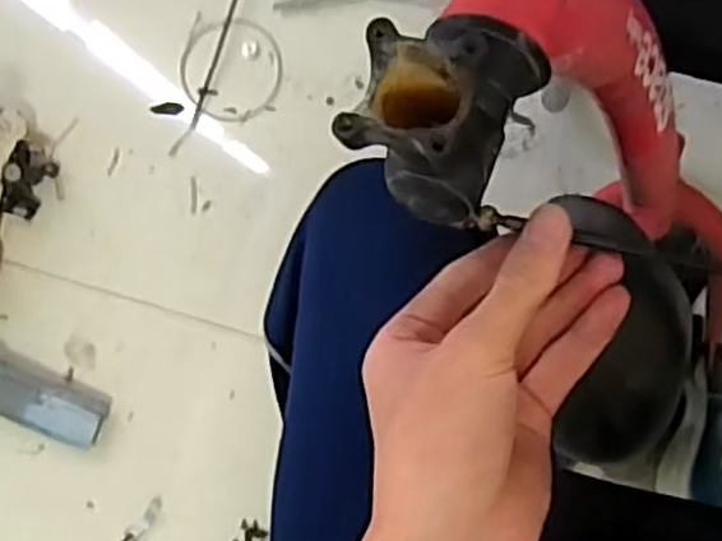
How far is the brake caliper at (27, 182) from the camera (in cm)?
102.8
